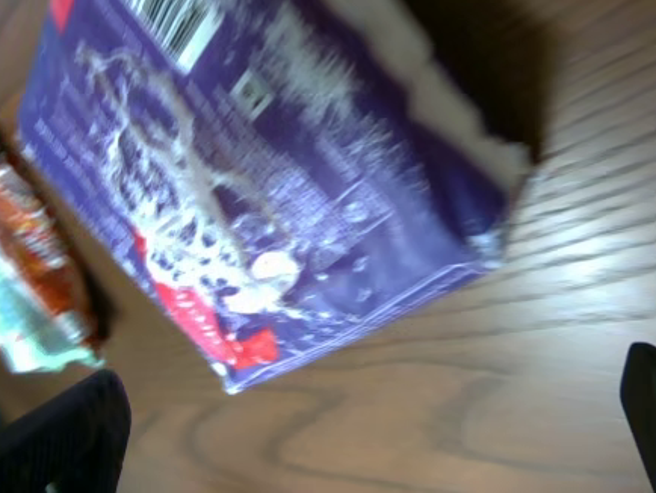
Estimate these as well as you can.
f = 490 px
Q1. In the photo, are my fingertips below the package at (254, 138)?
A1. Yes.

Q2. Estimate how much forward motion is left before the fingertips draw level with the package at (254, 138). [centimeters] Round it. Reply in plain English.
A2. The approach-axis offset between the TCP and the package at (254, 138) is 4 centimetres.

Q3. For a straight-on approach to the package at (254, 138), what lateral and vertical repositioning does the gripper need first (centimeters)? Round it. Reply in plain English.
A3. To aim the arm at the package at (254, 138), jog it 2 centimetres to the left and 4 centimetres up.

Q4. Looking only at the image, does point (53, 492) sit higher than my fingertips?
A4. No.

